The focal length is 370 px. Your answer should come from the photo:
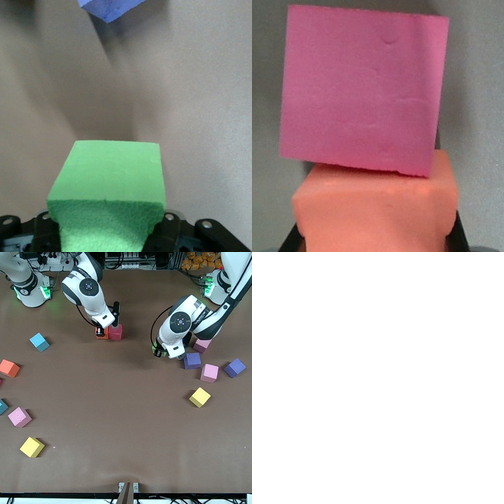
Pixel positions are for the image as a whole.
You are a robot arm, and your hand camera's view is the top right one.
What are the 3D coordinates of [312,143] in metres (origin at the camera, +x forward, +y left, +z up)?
(0.142, 0.025, -0.006)

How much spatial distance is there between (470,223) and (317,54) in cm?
12.6

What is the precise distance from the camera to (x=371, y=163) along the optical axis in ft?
0.462

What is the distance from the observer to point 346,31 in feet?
0.430

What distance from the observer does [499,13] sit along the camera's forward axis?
177 mm

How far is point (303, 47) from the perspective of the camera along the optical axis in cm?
13.6

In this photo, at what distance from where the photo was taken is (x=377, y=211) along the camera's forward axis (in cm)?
13.9

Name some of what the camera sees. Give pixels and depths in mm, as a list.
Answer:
- red block [362, 90]: 134 mm
- orange block [374, 238]: 141 mm

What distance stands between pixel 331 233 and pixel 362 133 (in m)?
0.038

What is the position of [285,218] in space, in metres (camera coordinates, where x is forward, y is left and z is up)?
(0.221, 0.053, -0.052)

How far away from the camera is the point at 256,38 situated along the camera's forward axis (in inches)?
8.00

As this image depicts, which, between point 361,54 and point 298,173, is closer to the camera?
point 361,54

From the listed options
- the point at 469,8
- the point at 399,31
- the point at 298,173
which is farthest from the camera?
the point at 298,173

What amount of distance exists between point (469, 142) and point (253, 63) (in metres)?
0.124

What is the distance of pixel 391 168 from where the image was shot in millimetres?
140

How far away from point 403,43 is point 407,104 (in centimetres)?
2.2

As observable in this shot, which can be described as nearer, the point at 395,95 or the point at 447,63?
the point at 395,95

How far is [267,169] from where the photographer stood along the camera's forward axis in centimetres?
21.7
